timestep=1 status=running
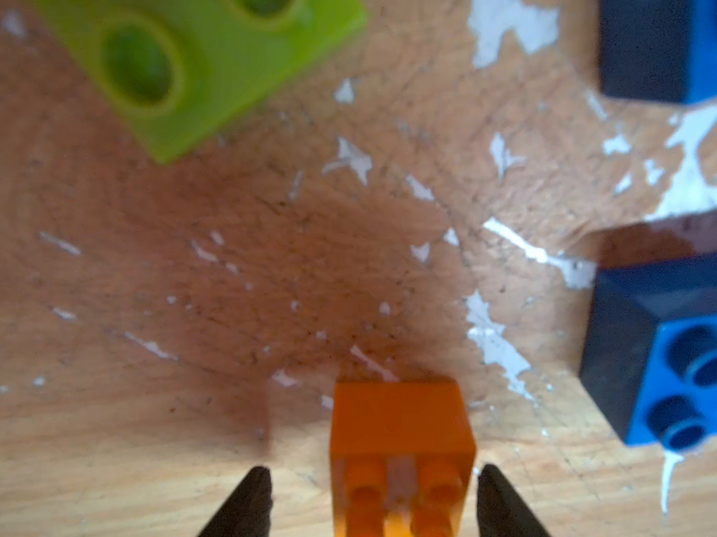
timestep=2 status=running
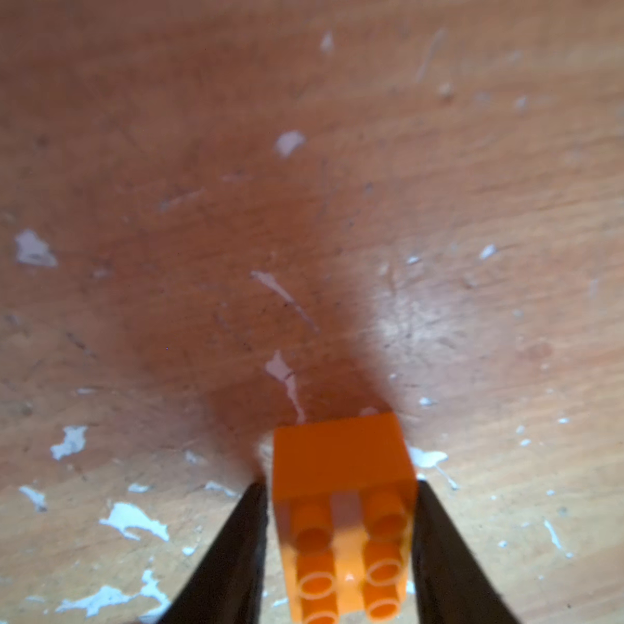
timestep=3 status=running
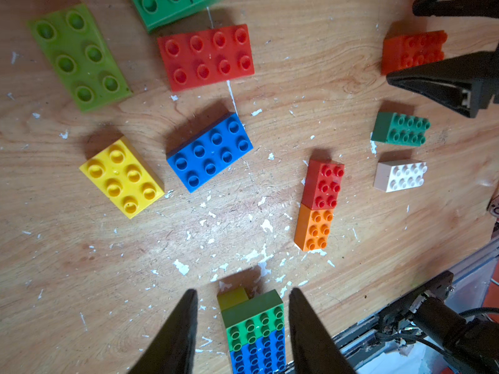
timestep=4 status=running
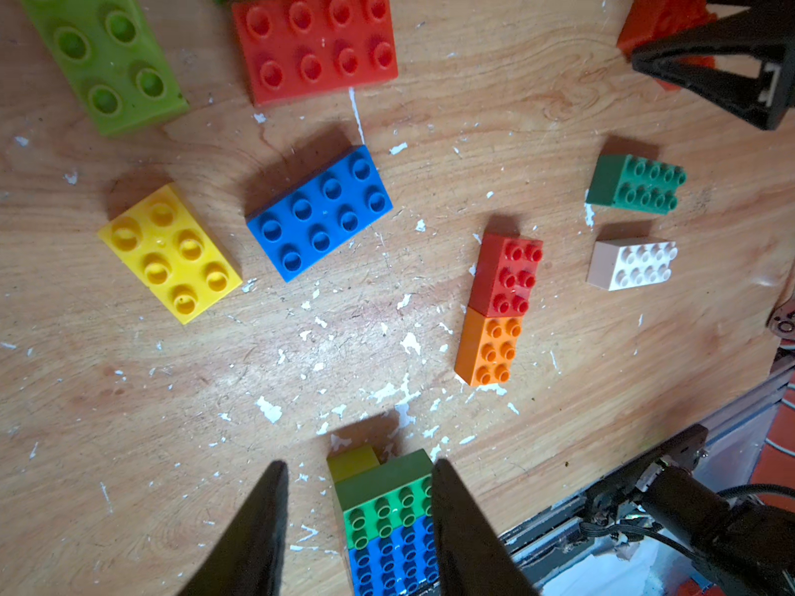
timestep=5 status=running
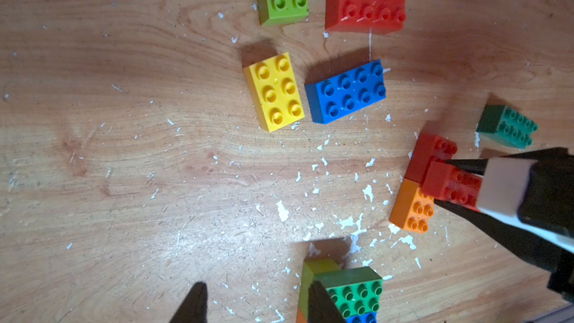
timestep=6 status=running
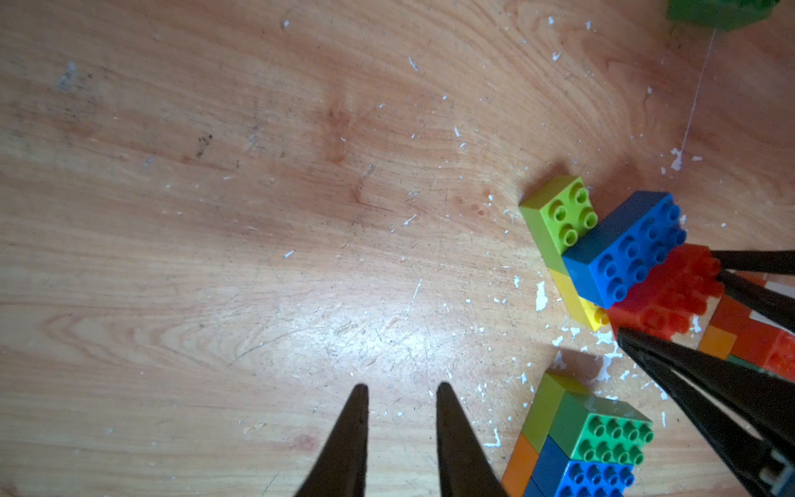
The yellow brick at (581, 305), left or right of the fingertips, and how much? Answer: right 0.117 meters
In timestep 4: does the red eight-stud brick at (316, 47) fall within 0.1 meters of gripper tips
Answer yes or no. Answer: no
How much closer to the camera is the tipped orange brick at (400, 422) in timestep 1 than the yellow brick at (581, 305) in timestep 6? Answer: 0.100 meters
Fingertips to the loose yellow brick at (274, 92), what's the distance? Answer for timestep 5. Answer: 0.125 meters
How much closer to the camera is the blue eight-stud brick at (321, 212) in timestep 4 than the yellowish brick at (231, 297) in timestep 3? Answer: 0.077 meters
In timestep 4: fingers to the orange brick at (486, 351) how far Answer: 0.149 meters
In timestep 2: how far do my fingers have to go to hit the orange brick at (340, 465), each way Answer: right 0.001 meters / up 0.020 meters / back 0.006 meters
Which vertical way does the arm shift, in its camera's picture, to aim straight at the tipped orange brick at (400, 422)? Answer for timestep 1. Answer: up
